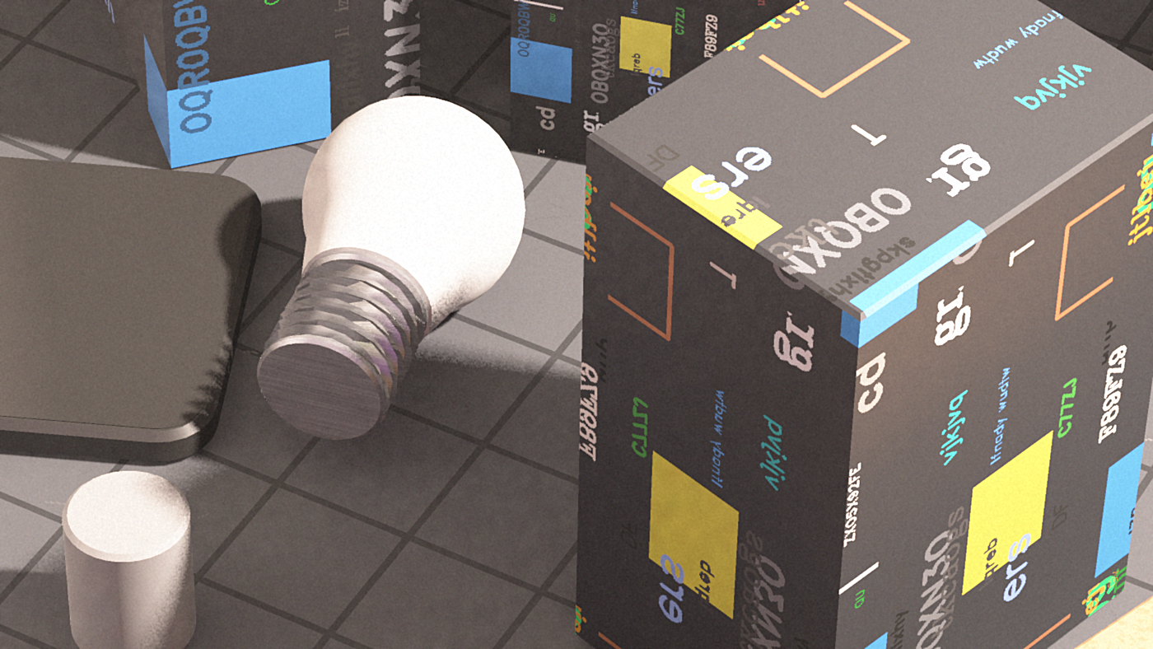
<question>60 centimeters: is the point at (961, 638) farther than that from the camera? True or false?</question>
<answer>true</answer>
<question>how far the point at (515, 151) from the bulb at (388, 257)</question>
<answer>8.0 centimeters</answer>
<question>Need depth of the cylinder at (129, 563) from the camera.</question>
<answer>82.4 centimeters</answer>
